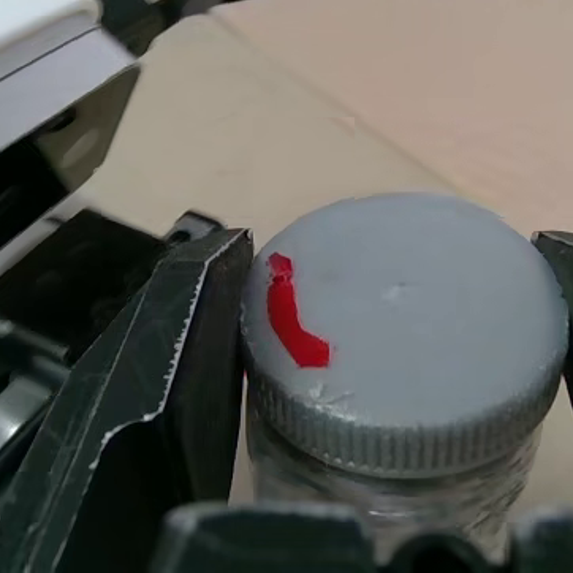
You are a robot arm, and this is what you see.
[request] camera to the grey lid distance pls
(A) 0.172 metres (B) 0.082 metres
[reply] (B)
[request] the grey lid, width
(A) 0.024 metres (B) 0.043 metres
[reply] (B)
